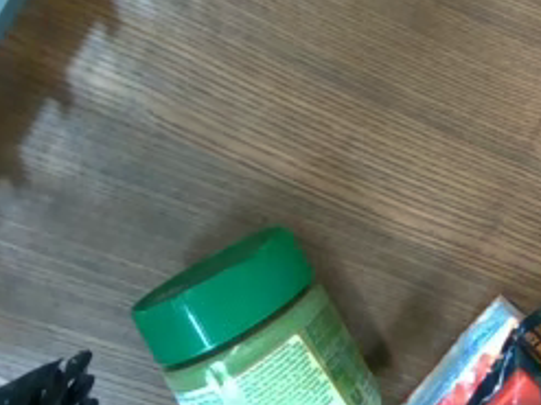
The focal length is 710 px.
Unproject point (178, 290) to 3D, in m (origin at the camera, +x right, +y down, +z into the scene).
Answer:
(-0.031, 0.031, 0.270)

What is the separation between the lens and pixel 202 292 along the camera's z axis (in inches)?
10.10

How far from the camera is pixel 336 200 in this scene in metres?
0.313

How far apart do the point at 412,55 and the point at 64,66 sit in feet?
0.473

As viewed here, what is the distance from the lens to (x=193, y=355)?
260 millimetres

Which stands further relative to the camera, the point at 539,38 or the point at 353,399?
the point at 539,38

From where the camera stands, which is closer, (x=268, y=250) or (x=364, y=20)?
(x=268, y=250)

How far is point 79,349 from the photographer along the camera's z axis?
327 mm

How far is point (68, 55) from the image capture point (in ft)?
1.028

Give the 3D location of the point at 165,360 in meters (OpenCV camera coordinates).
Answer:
(-0.035, 0.055, 0.270)

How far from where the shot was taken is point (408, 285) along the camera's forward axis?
1.037 ft

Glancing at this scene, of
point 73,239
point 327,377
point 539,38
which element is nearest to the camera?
point 327,377

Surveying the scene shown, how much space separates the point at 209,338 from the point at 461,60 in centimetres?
15.6

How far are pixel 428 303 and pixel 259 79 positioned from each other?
0.405 feet

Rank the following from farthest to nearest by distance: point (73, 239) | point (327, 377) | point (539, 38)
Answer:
point (73, 239) → point (539, 38) → point (327, 377)

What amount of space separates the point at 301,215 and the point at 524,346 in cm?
11.0

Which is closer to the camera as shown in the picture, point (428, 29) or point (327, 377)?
point (327, 377)

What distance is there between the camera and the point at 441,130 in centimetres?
30.6

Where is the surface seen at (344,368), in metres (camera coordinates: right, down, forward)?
(0.028, 0.062, 0.269)

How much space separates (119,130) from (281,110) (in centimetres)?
6.7

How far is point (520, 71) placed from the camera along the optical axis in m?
0.300

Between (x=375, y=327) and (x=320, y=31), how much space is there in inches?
5.21

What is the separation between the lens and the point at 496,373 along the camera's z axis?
0.281 metres
